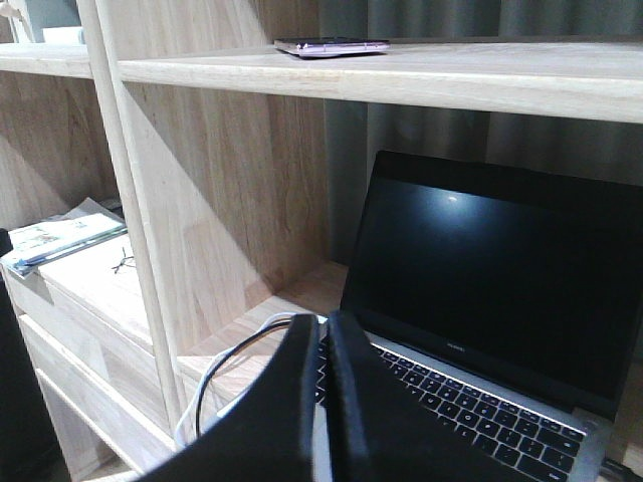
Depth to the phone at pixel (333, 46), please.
36.4 cm
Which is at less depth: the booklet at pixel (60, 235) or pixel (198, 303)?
pixel (198, 303)
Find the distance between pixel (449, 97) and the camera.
26.4 cm
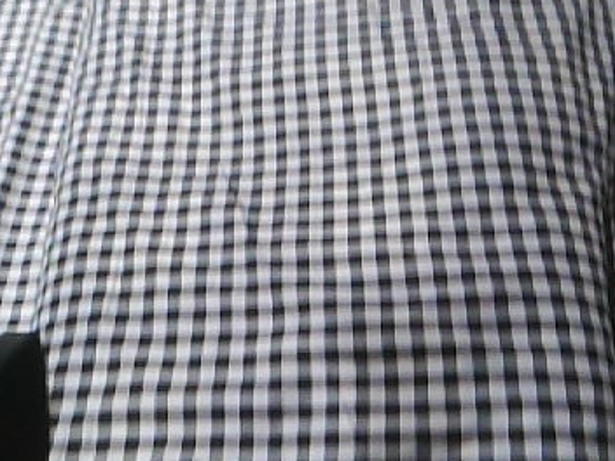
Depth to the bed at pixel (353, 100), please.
77.8 cm
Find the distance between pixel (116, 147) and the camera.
80.8 cm
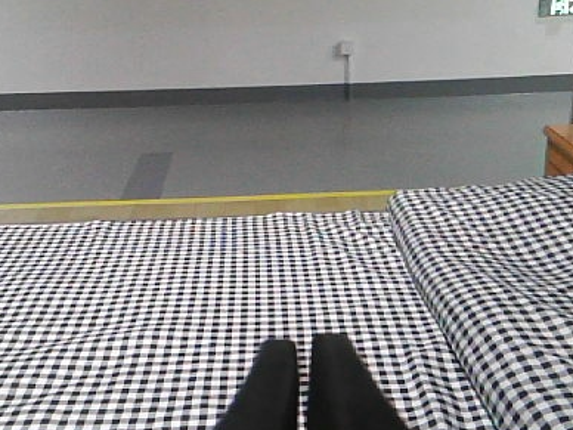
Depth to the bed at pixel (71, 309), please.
116.0 cm
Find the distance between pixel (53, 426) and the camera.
88.6 cm
